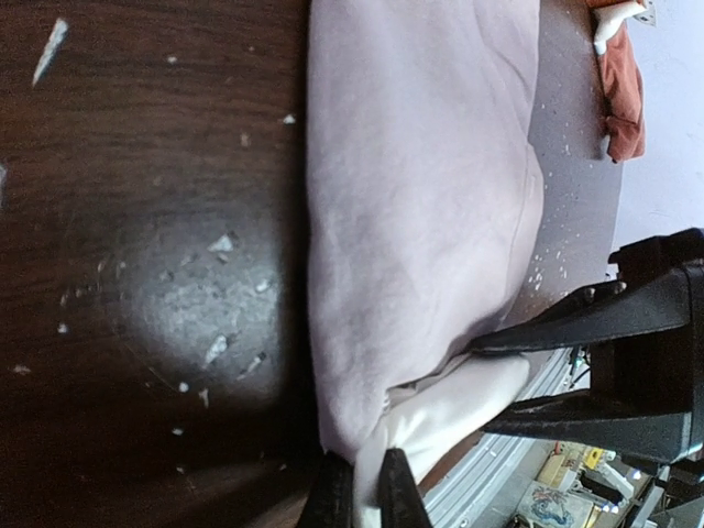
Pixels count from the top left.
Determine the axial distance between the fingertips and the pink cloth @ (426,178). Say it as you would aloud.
one inch
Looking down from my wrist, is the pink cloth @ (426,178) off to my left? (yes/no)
no
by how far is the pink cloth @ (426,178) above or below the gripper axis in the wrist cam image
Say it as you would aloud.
three inches up
